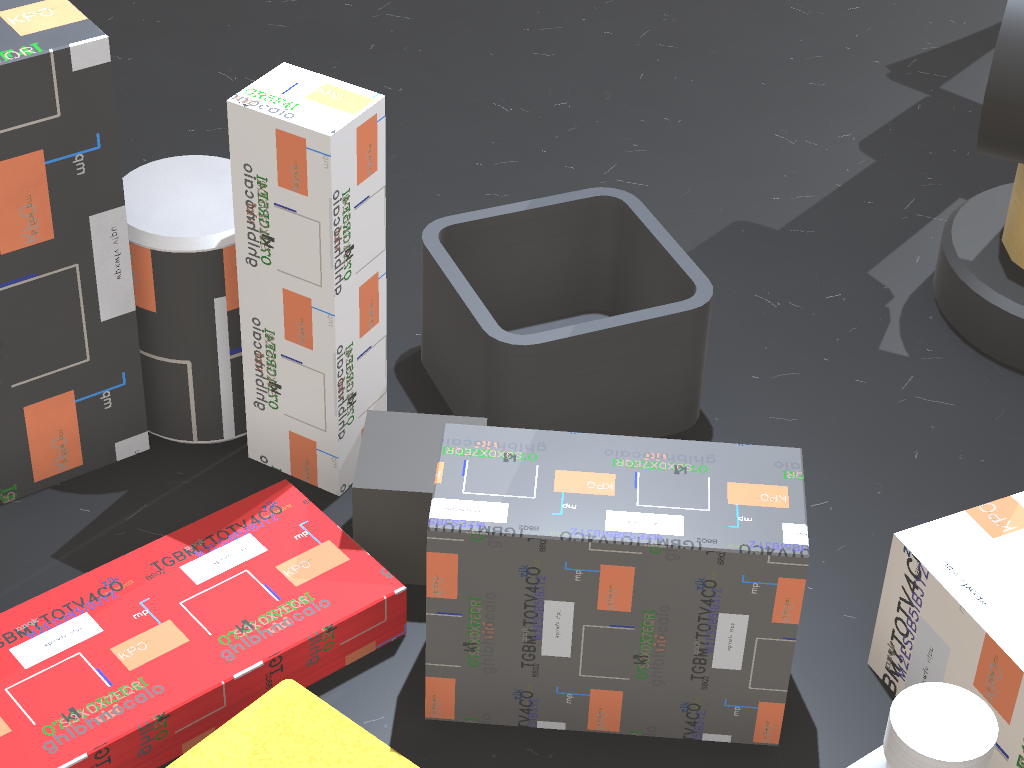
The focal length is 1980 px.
Give the depth of the bin at (559, 287) relative to the camera. I need it in cm. Round it. Digits only.
Answer: 96
Give me the depth of the box at (310, 268). I need it in cm. Round it. Digits only.
Answer: 79
Give an estimate of the distance between the box at (310, 268) and point (391, 251). I need it in cm. Round it. Digits only.
Answer: 22
If I drew a straight line from the bin at (559, 287) to point (559, 20), how long would it be (cm)? Round it. Digits only.
Answer: 32
What's the 3D distance point (718, 17) to point (745, 150) (cm)? Round it. Digits only.
Answer: 16
Depth ordering question: point (284, 152) in front of point (558, 310) relative to the camera?
Answer: yes
